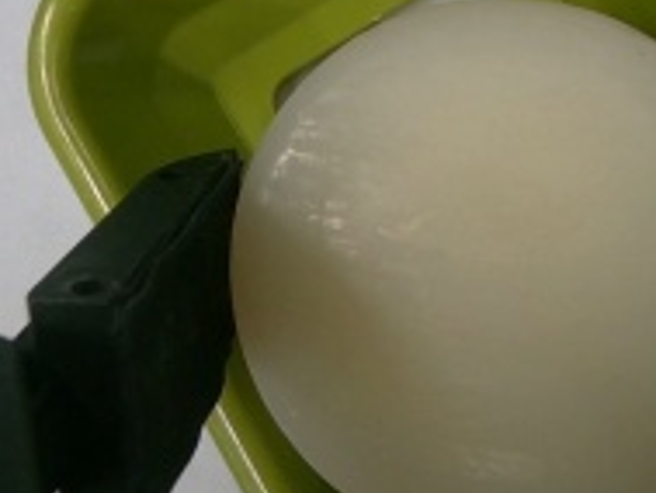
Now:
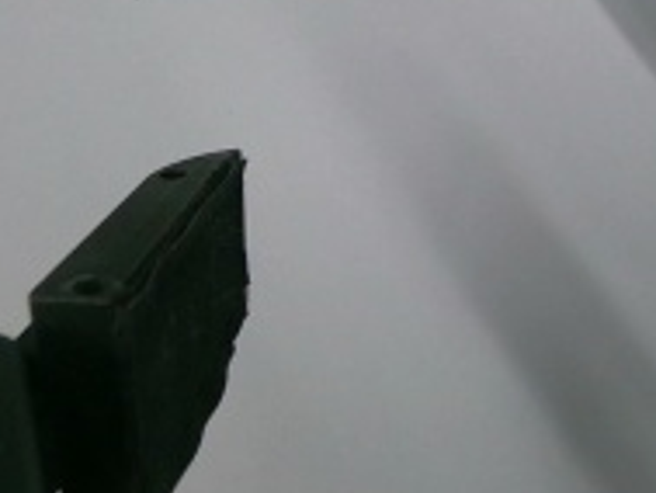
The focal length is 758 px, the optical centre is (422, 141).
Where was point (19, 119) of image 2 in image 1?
out of view
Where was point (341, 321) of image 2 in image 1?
out of view
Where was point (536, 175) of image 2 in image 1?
out of view
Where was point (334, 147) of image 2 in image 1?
out of view
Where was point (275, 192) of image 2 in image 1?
out of view
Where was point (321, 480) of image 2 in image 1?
out of view
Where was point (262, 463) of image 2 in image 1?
out of view
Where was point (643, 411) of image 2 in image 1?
out of view
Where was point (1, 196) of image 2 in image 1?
out of view
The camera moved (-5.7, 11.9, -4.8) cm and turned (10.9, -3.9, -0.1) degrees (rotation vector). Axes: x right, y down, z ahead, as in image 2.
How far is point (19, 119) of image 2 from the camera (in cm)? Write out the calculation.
In image 1: out of view, so can't triangulate
Depth by eye ≈ 18.9 cm
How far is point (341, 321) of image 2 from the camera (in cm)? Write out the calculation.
In image 1: out of view, so can't triangulate
Depth by eye ≈ 16.3 cm
